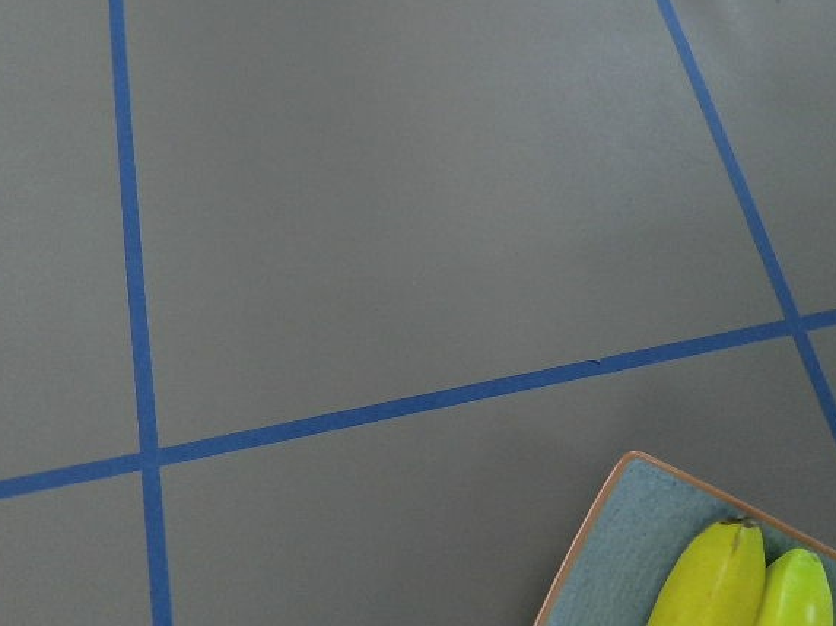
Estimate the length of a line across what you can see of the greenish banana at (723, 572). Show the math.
True size ~ 4.2 cm
Edge pixels: (671, 572), (765, 572)
Size in the image = 765 - 671 = 94 px
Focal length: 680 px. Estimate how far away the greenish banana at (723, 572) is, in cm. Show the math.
Depth = focal length * true size / size in the image = 680 * 4.2 / 94 = 30.4 cm
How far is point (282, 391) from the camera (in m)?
0.40
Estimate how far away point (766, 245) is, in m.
0.45
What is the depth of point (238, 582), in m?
0.37
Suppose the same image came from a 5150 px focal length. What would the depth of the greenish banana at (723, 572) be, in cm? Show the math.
Depth = focal length * true size / size in the image = 5150 * 4.2 / 94 = 230.1 cm
